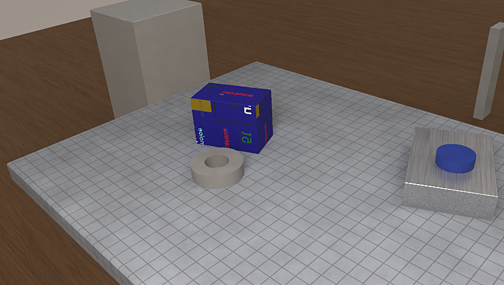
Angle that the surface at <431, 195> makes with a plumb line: 0 deg
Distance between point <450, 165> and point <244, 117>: 26 cm
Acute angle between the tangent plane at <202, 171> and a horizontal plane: 1 deg
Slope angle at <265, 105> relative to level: 90 deg
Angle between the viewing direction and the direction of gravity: 60 deg
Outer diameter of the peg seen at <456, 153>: 4 cm
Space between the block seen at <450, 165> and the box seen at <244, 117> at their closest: 20 cm
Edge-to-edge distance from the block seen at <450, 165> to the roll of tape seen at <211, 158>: 20 cm
